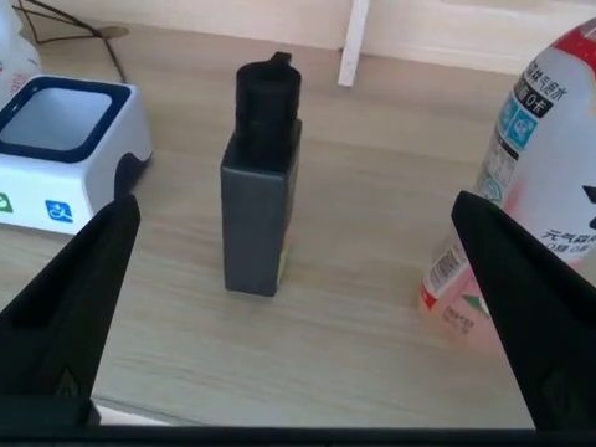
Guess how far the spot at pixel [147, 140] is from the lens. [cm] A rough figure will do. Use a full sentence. The spot at pixel [147, 140] has a depth from the camera of 34 cm.
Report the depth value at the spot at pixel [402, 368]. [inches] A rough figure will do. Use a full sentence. The spot at pixel [402, 368] lies at roughly 10 in from the camera.
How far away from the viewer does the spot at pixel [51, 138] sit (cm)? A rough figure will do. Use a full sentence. From where the picture was taken, the spot at pixel [51, 138] is about 27 cm away.
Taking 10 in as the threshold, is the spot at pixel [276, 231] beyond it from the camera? No.
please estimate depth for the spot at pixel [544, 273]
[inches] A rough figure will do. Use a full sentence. The spot at pixel [544, 273] sits 4 in from the camera.
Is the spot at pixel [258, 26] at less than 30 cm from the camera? No.
